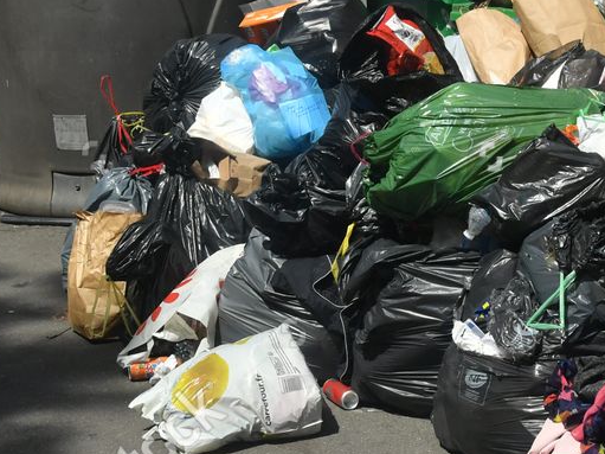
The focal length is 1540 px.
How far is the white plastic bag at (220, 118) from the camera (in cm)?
646.5
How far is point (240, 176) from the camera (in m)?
6.266
